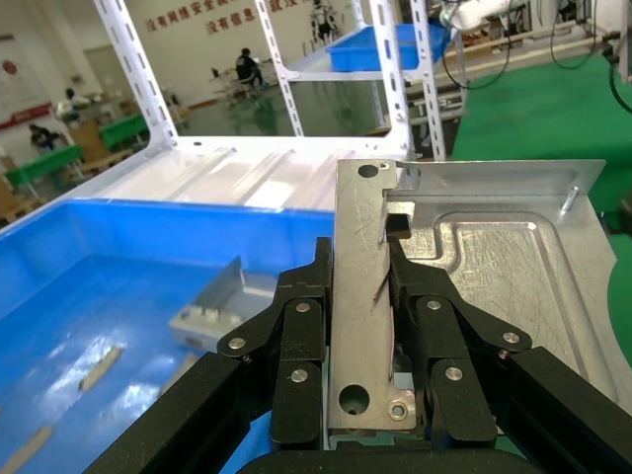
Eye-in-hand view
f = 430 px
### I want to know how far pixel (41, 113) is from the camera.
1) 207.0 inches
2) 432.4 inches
1) 207.0 inches

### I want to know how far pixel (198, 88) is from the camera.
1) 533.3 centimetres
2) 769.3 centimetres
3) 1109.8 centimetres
1) 533.3 centimetres

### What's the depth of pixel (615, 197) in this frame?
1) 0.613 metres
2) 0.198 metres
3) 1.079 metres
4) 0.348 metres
3) 1.079 metres

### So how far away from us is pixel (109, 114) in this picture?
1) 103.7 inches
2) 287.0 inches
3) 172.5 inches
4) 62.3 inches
3) 172.5 inches

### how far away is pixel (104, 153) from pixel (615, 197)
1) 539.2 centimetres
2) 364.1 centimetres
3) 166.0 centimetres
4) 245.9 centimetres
2) 364.1 centimetres

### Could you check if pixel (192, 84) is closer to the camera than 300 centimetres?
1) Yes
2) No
2) No

